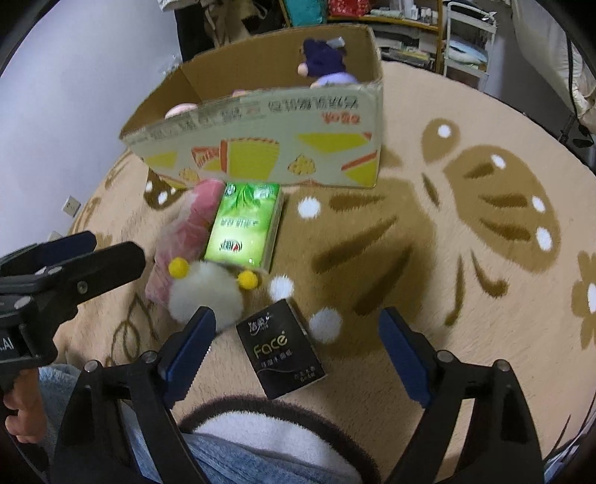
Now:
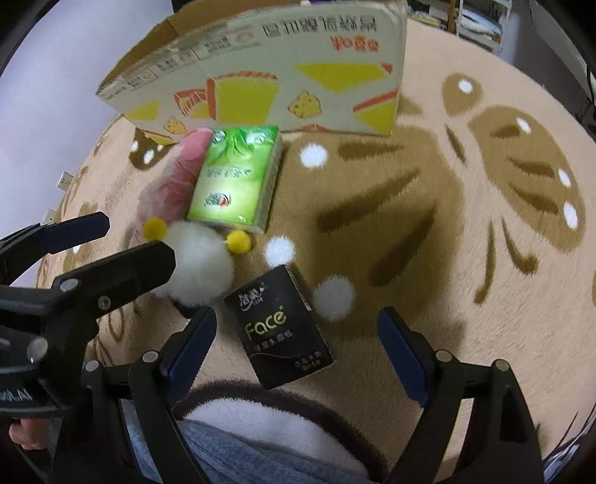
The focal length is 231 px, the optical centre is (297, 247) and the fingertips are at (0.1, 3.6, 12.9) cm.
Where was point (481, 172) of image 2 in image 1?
[453, 213]
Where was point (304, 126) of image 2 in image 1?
[301, 181]
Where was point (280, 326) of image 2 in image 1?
[282, 347]
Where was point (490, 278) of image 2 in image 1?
[460, 304]
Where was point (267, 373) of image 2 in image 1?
[271, 386]
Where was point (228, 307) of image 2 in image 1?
[239, 332]
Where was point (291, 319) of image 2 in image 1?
[291, 341]
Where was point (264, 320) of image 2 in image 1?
[269, 342]
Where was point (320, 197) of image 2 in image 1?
[314, 243]
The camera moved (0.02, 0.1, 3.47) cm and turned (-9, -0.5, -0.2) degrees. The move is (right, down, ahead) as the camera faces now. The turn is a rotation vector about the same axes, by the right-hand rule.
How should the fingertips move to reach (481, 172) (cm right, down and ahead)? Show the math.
In image 1: (453, 213)
Lens distortion: too large to triangulate
Estimated depth: about 12.6 cm
Right of the camera: about 14.0 cm
Down from the camera: about -5.7 cm
Offset = (right, down, depth) - fingertips = (14.0, -5.7, 12.6) - (0.1, 3.6, 12.9) = (13.9, -9.3, -0.3) cm
Between the fingers? no
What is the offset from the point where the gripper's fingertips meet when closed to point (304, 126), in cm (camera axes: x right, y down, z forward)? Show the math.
In image 1: (301, 181)
Lens distortion: too large to triangulate
Estimated depth: about 16.0 cm
Right of the camera: about 0.5 cm
Down from the camera: about -9.3 cm
Offset = (right, down, depth) - fingertips = (0.5, -9.3, 16.0) - (0.1, 3.6, 12.9) = (0.4, -12.9, 3.1) cm
Between the fingers? no
